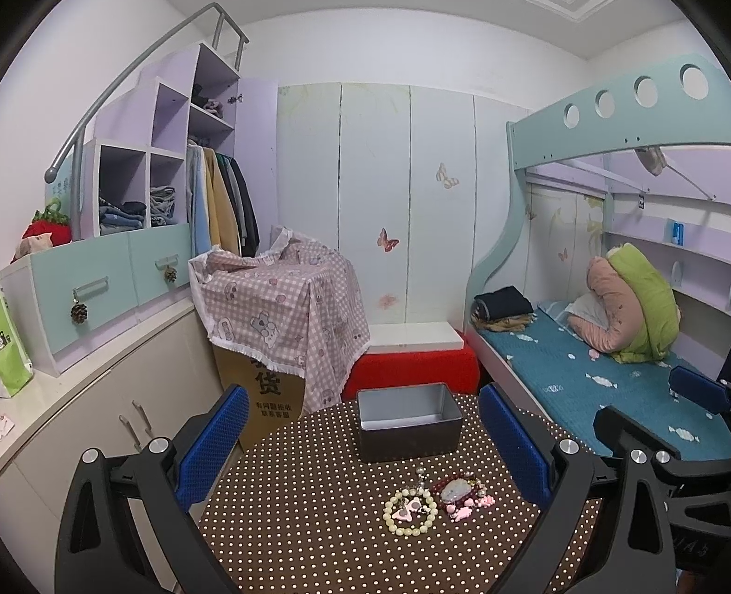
Q1. Between pixel (191, 139) and pixel (477, 132), which is nearer the lens?
A1. pixel (191, 139)

Q2. Quick check: how far is pixel (191, 139) from pixel (193, 299) in meters? Just the number.
A2. 0.90

Q3. Work out how far pixel (400, 384) is from pixel (279, 185). (in meters) Just the number.
A3. 1.29

Q4. camera to pixel (279, 185) distance pls
(in meters) Just the number.
A4. 1.51

